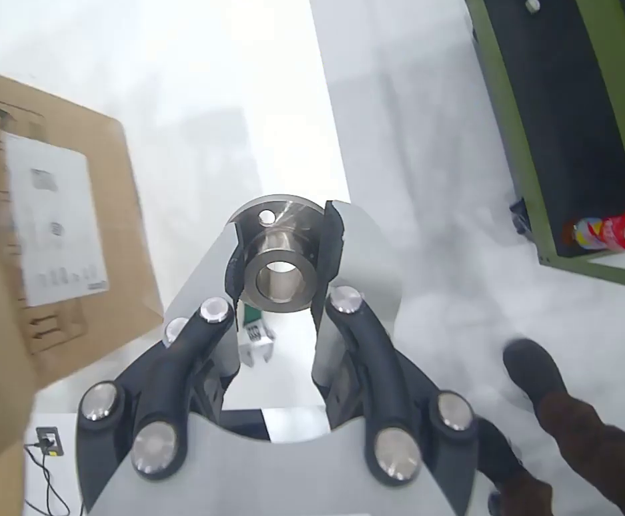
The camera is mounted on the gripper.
Q: Find the depth of the red bottle at (x=607, y=230). Answer in a sentence.
A: The depth is 0.603 meters.
Q: whats closer to the camera pixel (x=91, y=147) or the green-framed cart at (x=589, y=111)
Answer in a sentence.
A: Pixel (x=91, y=147) is nearer the lens.
Q: Of pixel (x=105, y=340) and the steel flanged bushing at (x=275, y=280), which has the smaller depth? Answer in a sentence.
A: The steel flanged bushing at (x=275, y=280) is in front.
Q: Identify the one closer to the camera: pixel (x=600, y=178) or pixel (x=167, y=254). Tell me briefly.
A: Pixel (x=167, y=254), by the look of it.
Q: What's the camera's distance to pixel (x=362, y=42)? Tell me briefly.
A: Approximately 0.857 meters.
Q: Pixel (x=55, y=176) — depth? Tell me briefly.
A: About 0.245 meters.
Q: i need the depth for pixel (x=35, y=383)
Tell me briefly.
A: About 0.193 meters.
Q: How far would I have to move to get from the red bottle at (x=607, y=230) to the steel flanged bushing at (x=275, y=280) in a straight line? Answer in a sentence.
A: That's roughly 0.741 meters.
